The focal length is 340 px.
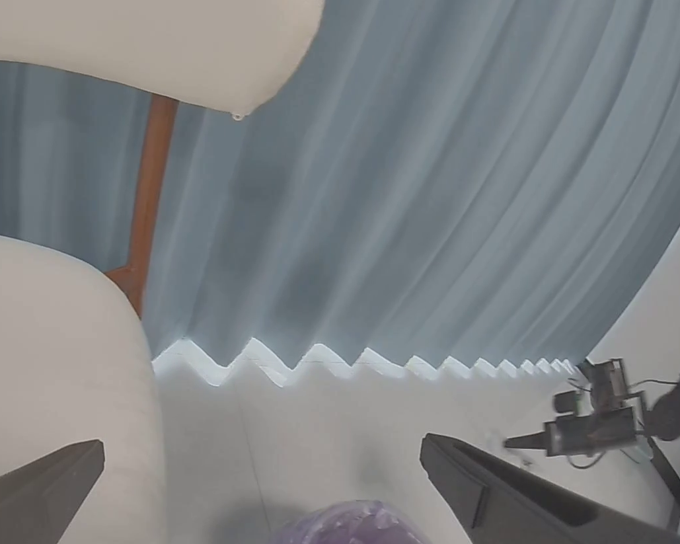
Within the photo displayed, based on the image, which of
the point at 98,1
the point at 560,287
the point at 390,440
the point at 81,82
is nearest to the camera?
the point at 98,1

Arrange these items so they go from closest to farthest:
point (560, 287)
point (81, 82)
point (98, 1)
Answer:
point (98, 1) → point (81, 82) → point (560, 287)

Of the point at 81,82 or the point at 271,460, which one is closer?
the point at 81,82

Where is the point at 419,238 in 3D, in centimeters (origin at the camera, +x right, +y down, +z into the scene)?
(19.6, -8.0, 85.3)

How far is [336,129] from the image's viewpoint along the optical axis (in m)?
0.620

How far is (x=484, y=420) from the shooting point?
116.1 centimetres

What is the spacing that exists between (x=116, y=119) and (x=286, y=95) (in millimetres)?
278

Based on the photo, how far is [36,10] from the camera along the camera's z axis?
160 mm

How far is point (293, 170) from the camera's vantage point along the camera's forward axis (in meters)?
0.555

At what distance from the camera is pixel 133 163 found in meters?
0.507

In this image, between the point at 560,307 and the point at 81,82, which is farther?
the point at 560,307

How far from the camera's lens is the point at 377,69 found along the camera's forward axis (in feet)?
1.900

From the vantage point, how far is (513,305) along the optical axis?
121.5 centimetres

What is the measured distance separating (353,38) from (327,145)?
8.49 inches

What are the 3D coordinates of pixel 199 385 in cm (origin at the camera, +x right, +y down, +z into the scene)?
(-32.3, 27.2, 73.9)

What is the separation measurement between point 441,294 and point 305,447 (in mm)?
570

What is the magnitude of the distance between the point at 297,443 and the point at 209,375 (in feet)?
0.887

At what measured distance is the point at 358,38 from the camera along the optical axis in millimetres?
452

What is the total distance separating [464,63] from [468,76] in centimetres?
8.3

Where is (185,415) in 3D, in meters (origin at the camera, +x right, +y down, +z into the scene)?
(-0.323, 0.315, 0.653)

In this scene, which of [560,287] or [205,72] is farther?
[560,287]

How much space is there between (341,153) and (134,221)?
17.87 inches

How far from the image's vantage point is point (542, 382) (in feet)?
5.442
